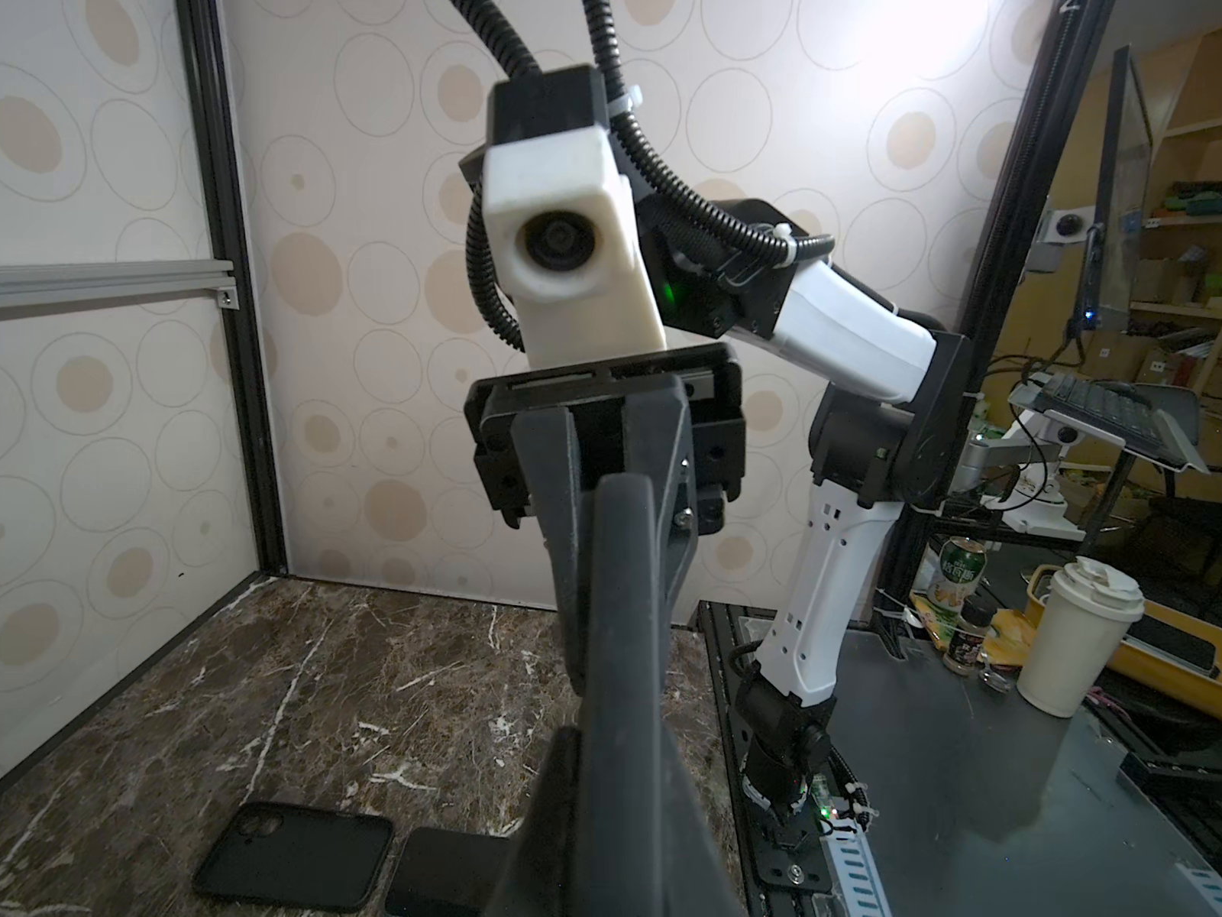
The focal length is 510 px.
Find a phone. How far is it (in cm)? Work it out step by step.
Pixel: (292, 854)
Edges: (213, 846), (380, 867)
Size in pixels = sqrt((380 - 213)^2 + (867 - 846)^2) = 168 px
Physical size ≈ 15.1 cm
Distance from the camera = focal length * physical size / size in pixels = 510 * 15.1 / 168 = 45.8 cm
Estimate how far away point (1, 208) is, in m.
0.47
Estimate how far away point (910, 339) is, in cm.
37.7
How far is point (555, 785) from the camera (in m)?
0.07
